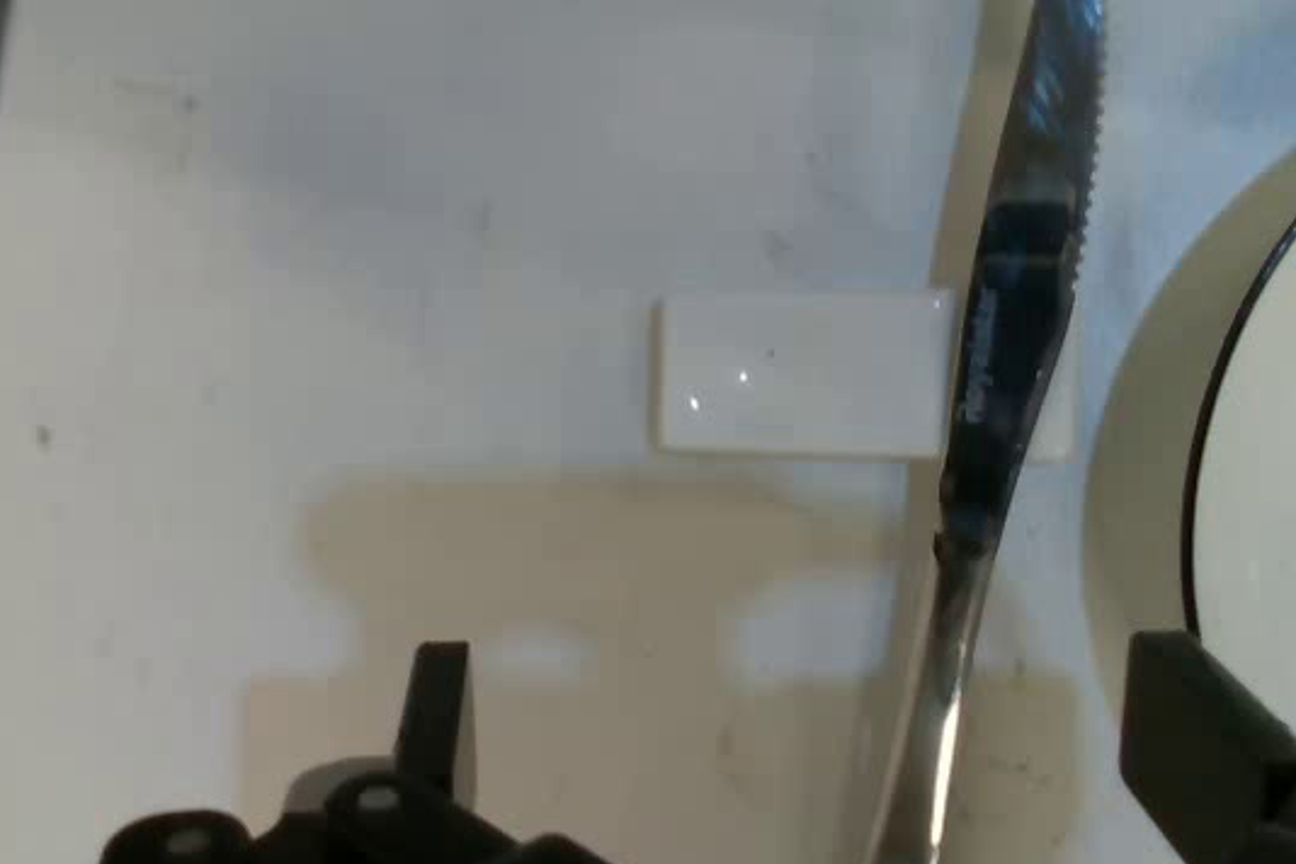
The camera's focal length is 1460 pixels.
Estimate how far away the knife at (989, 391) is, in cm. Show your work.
Actual size: about 1.6 cm
Opposite edges: (954, 384), (1044, 402)
Size in pixels = sqrt((1044 - 954)^2 + (402 - 384)^2) = 92 px
Distance = focal length * actual size / size in pixels = 1460 * 1.6 / 92 = 25.4 cm
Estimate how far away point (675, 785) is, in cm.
29.0
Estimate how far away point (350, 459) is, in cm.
30.5
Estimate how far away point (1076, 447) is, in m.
0.27
